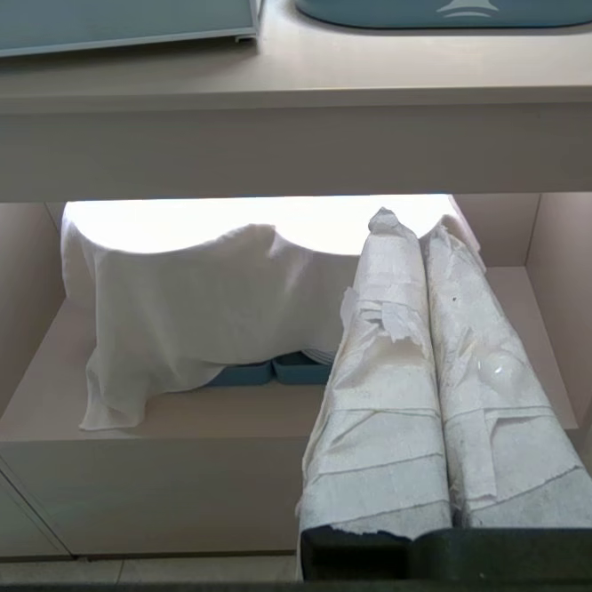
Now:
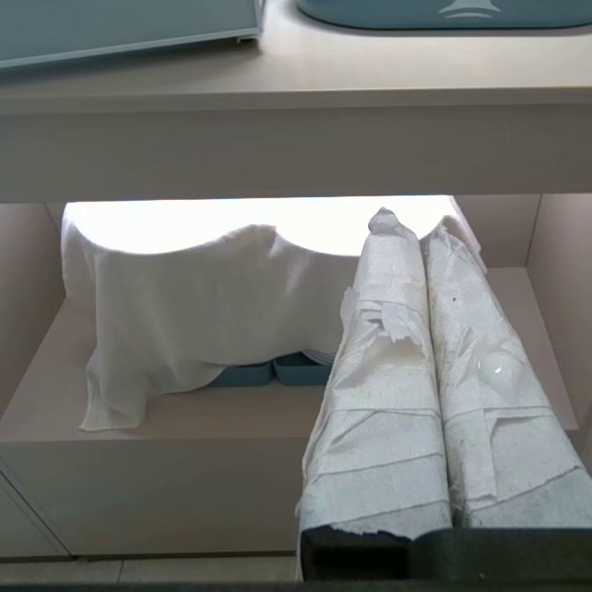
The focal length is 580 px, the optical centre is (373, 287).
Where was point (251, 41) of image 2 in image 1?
[249, 40]
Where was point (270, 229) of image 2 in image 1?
[269, 229]
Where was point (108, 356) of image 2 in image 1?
[108, 355]
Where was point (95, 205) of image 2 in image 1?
[94, 204]
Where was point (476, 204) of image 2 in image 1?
[476, 203]
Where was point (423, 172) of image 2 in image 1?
[421, 171]
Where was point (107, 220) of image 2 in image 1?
[106, 219]
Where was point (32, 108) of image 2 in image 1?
[31, 107]
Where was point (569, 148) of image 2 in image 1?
[567, 147]
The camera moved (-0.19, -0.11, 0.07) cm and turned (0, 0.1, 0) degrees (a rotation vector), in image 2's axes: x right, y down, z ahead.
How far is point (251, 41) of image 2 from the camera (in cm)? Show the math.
In image 1: (249, 40)
Lens distortion: small
Corrected for the turn = (249, 40) rotated by (0, -0.1, 0) degrees = (248, 40)
Shift in x = 248 - 251 = -3 px, too small to triangulate
Depth ≈ 53.5 cm
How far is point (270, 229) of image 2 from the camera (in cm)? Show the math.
In image 1: (269, 229)
Lens distortion: small
Corrected for the turn = (269, 229) rotated by (0, -0.1, 0) degrees = (268, 229)
Shift in x = 268 - 270 = -2 px, too small to triangulate
Depth ≈ 73.0 cm
